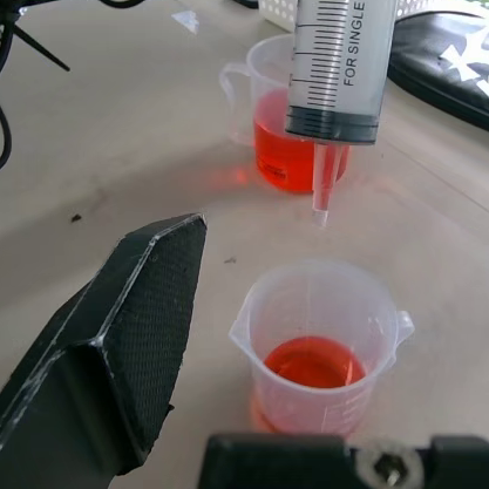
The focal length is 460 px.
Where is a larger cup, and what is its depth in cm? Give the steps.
Position in the image: (362, 318)
Opposite edges: (266, 420), (357, 267)
Apparent span = √((357 - 266)² + (420 - 267)²) = 178 px
Real span ≈ 9.5 cm
Depth = focal length · real span / apparent span = 460 · 9.5 / 178 = 24.6 cm
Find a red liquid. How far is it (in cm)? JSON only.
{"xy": [310, 360], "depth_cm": 25.8}
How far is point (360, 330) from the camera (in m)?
0.249
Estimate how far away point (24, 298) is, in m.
0.297
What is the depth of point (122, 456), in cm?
6.8
